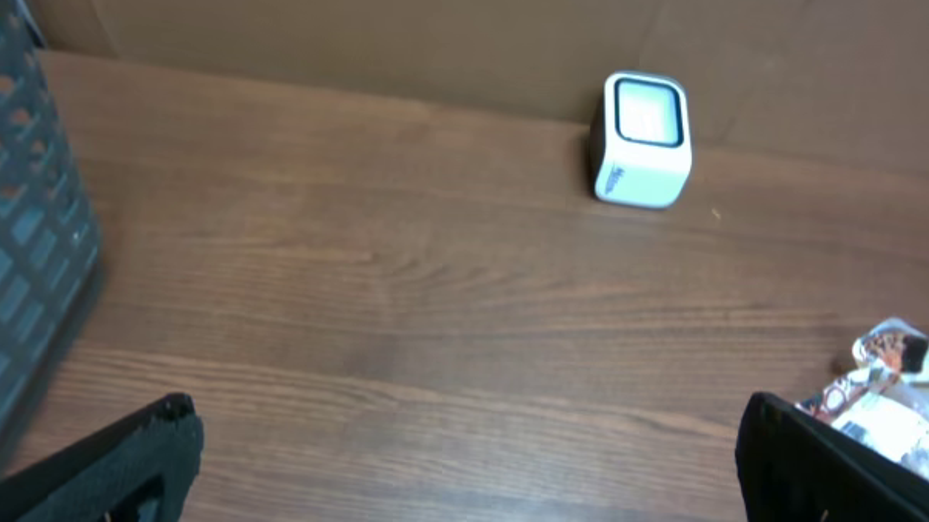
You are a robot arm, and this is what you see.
Q1. How far left/right must the TCP travel to sit in line with the grey slatted basket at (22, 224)? Reply in plain English.
A1. The lateral move that lines the hand up with the grey slatted basket is 9.5 inches to the left.

Q2. how far in front of the tool tip is the grey slatted basket, along the approach
Reply in plain English.
A2. Looking down the gripper's axis, the fingertips are behind the grey slatted basket by 7.3 inches.

